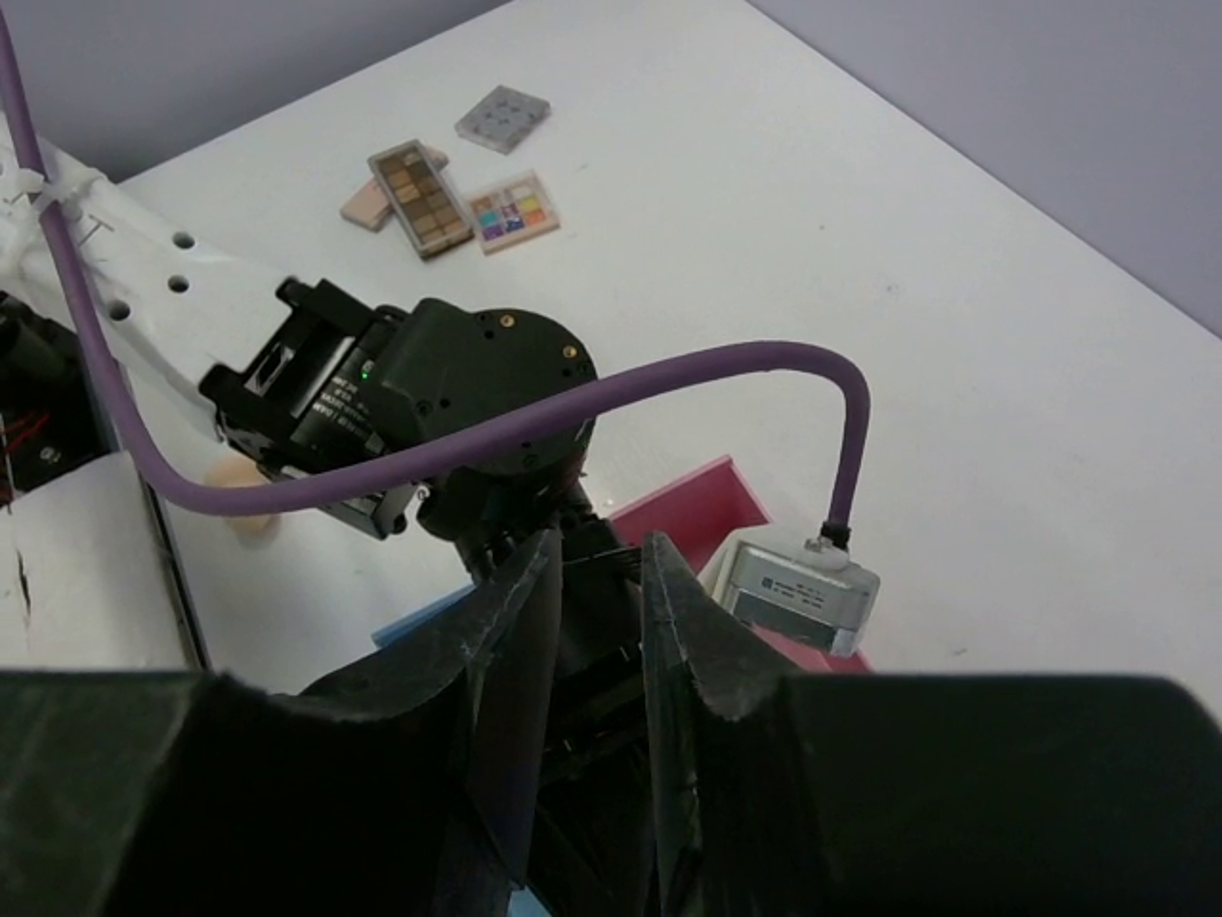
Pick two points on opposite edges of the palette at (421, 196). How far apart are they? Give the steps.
True size ≈ 5.4 cm
Edge pixels: (394, 213), (444, 183)
Size in the image = √((444 − 394)² + (213 − 183)²) = 58 px
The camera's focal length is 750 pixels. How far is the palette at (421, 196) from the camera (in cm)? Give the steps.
Depth = focal length × true size / size in the image = 750 × 5.4 / 58 = 69.8 cm
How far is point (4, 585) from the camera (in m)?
0.530
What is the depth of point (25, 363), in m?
0.579
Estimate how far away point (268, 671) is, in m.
0.481
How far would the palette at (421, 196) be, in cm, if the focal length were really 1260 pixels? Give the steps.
Depth = focal length × true size / size in the image = 1260 × 5.4 / 58 = 117.3 cm
